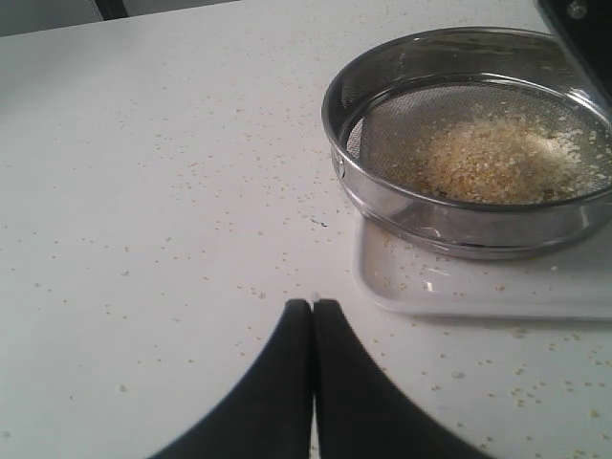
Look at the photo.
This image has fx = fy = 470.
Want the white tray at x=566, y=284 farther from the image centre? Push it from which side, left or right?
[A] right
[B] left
B
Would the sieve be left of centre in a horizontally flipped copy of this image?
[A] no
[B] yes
B
